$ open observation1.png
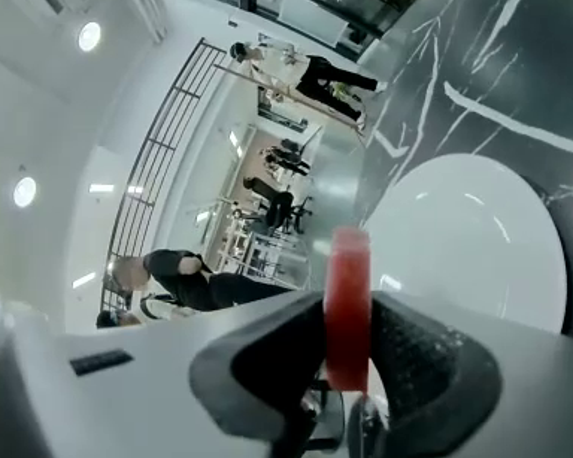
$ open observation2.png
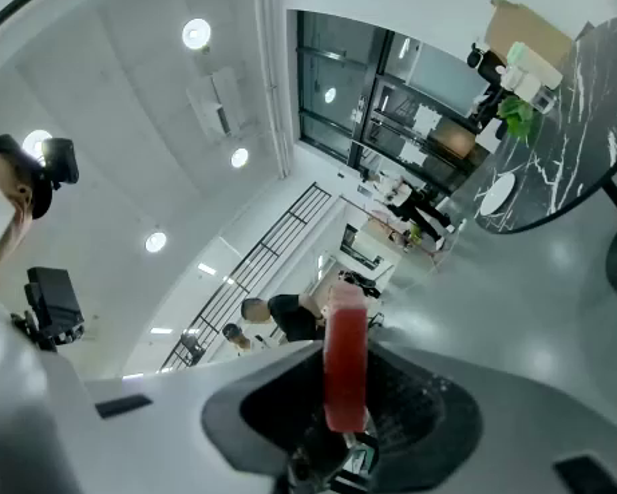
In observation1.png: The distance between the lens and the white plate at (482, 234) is 8 cm.
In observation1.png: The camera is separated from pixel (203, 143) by 447 cm.
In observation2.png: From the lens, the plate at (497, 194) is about 44 cm away.
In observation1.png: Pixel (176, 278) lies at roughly 146 cm from the camera.
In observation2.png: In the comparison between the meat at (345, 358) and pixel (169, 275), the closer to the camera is the meat at (345, 358).
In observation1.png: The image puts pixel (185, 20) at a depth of 354 cm.
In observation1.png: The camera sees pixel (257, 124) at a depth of 456 cm.
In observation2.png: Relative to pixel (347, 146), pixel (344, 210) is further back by 86 cm.
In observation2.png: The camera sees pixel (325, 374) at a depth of 9 cm.
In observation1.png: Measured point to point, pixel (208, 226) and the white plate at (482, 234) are 503 cm apart.
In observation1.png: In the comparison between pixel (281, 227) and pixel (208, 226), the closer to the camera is pixel (281, 227).
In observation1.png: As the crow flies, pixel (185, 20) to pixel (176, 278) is 526 cm.
